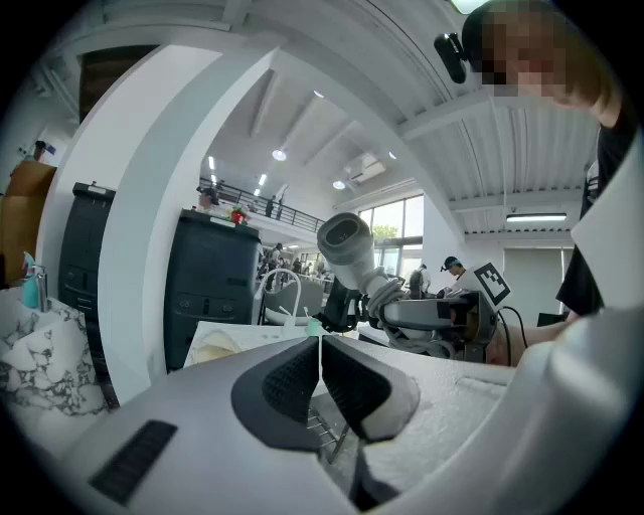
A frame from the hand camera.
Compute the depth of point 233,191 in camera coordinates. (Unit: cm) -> Approximately 554.7 cm
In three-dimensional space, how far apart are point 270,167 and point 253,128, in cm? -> Approximately 170.4 cm
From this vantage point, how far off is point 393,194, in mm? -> Approximately 5599 mm
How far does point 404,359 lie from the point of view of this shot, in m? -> Approximately 0.066 m
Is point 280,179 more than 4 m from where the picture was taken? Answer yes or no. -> Yes
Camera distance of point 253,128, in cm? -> Approximately 394.0 cm
